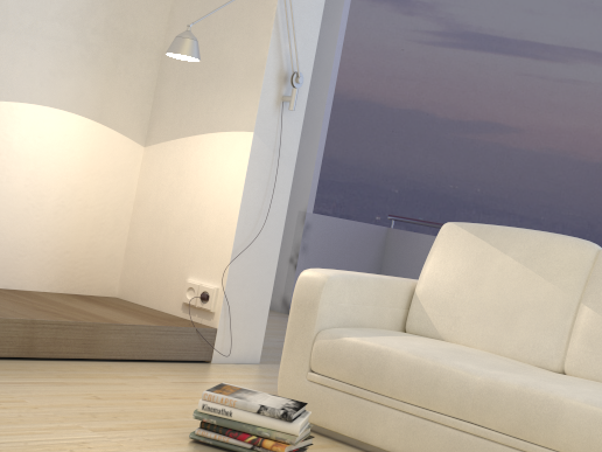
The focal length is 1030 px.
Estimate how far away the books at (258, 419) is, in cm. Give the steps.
Edges: (197, 411), (307, 422)
True size: about 34.9 cm
Apparent size = sqrt((307 - 197)^2 + (422 - 411)^2) = 111 px
Distance from the camera = focal length * true size / apparent size = 1030 * 34.9 / 111 = 323.8 cm
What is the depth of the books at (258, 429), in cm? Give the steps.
Edges: (193, 418), (310, 432)
True size: about 37.0 cm
Apparent size = sqrt((310 - 193)^2 + (432 - 418)^2) = 118 px
Distance from the camera = focal length * true size / apparent size = 1030 * 37.0 / 118 = 323.0 cm
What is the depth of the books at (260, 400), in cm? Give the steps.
Edges: (206, 389), (304, 414)
True size: about 31.9 cm
Apparent size = sqrt((304 - 206)^2 + (414 - 389)^2) = 101 px
Distance from the camera = focal length * true size / apparent size = 1030 * 31.9 / 101 = 325.3 cm
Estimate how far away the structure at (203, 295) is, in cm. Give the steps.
Edges: (184, 290), (218, 299)
True size: about 16.6 cm
Apparent size = sqrt((218 - 184)^2 + (299 - 290)^2) = 35 px
Distance from the camera = focal length * true size / apparent size = 1030 * 16.6 / 35 = 488.5 cm
